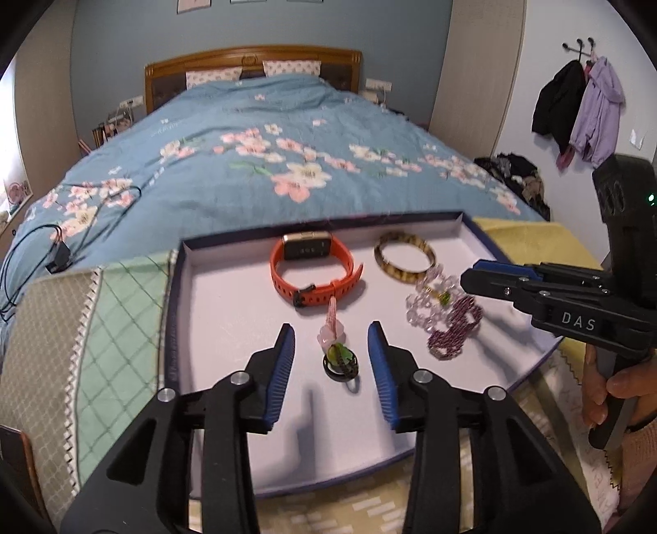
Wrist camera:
1. depth of the spot at pixel <397, 154>
about 753 mm
2. Give the depth of the spot at pixel <467, 92> relative to the camera.
about 1584 mm
3. Range to the spot at pixel <401, 53>?
about 1631 mm
4. The spot at pixel <285, 238> or the spot at pixel <324, 145>: which one is farther away from the camera?
the spot at pixel <324, 145>
5. Report the depth value at the spot at pixel <491, 371>.
about 156 mm
6. Quick check: how far is the spot at pixel <401, 53> from the spot at pixel <213, 345>?
about 2575 mm
7. Depth to the spot at pixel <213, 345>, please.
about 154 mm
